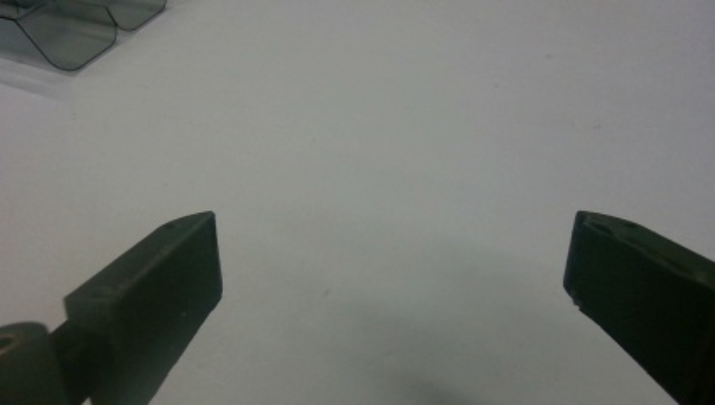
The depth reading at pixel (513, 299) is 15.3 cm.
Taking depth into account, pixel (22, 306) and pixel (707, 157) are 34.5 cm apart.
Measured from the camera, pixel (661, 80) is 23.3 cm away.
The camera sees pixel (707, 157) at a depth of 19.3 cm.
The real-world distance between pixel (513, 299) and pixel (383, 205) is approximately 7.4 cm.
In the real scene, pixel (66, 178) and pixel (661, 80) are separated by 37.2 cm, point to point.
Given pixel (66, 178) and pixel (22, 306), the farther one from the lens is pixel (66, 178).
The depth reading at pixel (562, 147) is 20.4 cm.
